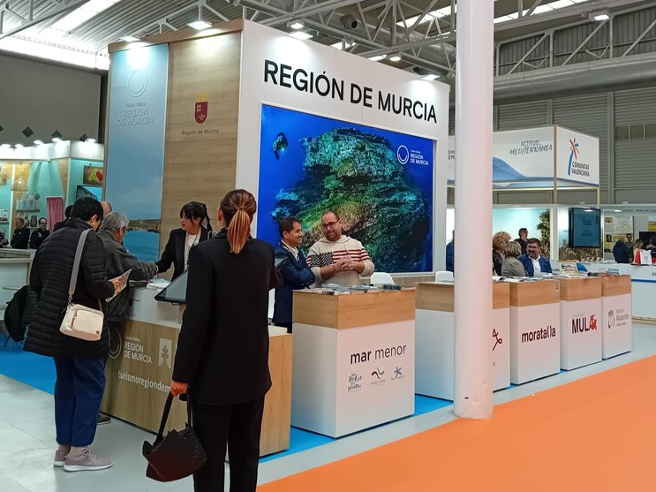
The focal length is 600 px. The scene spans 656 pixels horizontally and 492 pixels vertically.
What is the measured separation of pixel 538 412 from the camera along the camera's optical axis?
4058 millimetres

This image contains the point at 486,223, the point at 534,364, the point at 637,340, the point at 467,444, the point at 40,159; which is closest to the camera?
the point at 467,444

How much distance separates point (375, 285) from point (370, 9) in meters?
10.8

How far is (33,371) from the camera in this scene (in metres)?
5.06

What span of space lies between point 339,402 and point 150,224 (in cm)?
328

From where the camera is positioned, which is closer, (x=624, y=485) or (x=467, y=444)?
(x=624, y=485)

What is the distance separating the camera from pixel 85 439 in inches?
117

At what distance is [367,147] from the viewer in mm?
6862

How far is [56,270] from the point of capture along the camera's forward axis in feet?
9.55

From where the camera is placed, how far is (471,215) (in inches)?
159

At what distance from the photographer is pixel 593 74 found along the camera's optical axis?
1223 centimetres

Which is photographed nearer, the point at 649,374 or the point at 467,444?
the point at 467,444

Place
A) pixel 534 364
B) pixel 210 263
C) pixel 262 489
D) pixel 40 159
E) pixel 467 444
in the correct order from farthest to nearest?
1. pixel 40 159
2. pixel 534 364
3. pixel 467 444
4. pixel 262 489
5. pixel 210 263

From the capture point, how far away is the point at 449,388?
179 inches

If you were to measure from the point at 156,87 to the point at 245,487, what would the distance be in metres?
4.89

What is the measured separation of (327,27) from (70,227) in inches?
408

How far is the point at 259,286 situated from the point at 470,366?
2315 mm

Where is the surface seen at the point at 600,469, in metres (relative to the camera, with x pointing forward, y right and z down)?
(3.00, 1.38, 1.13)

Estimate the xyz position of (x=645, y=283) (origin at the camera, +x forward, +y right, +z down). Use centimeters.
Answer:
(896, 481, 57)

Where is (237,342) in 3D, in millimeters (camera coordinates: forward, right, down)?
(2060, -310, 332)

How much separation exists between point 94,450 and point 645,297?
8368 millimetres

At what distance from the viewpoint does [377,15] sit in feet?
47.1

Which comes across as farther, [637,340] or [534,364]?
[637,340]
